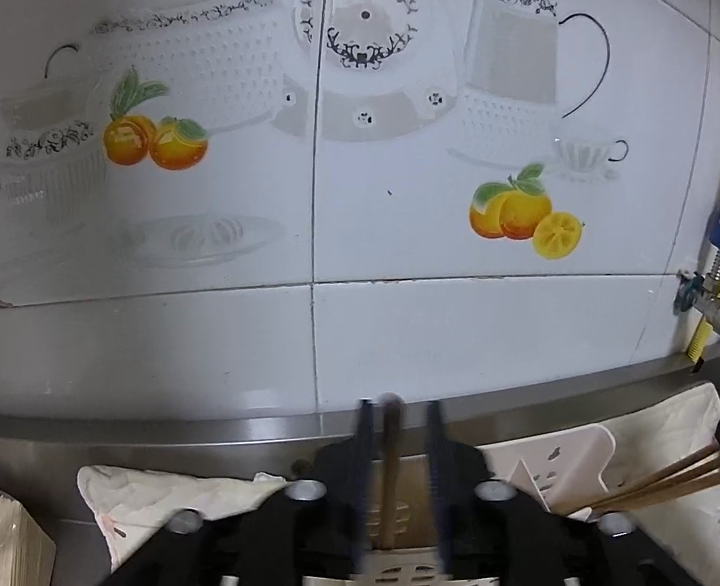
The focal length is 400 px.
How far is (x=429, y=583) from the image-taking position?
20.0cm

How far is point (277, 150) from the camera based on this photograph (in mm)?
209

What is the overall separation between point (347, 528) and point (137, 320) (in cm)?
22.5

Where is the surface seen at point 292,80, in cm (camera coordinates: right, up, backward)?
(-3.8, 11.4, -19.2)

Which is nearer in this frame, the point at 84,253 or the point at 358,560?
the point at 358,560

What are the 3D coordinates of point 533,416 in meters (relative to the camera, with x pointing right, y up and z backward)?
(0.151, -0.108, -0.316)

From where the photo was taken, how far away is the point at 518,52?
20.0cm

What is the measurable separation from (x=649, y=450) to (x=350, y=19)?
51.5 cm

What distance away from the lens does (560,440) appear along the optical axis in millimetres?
240

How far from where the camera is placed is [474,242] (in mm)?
257

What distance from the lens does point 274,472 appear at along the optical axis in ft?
0.895

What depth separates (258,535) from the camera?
2.49 inches

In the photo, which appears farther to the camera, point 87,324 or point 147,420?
point 147,420

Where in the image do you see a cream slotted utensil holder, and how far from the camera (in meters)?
[396,581], 0.193 meters

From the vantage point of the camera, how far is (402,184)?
231 mm

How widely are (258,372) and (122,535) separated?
0.659 feet

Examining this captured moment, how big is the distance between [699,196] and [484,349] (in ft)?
0.877

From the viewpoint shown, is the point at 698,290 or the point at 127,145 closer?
the point at 127,145

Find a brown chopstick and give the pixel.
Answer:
[392, 477]
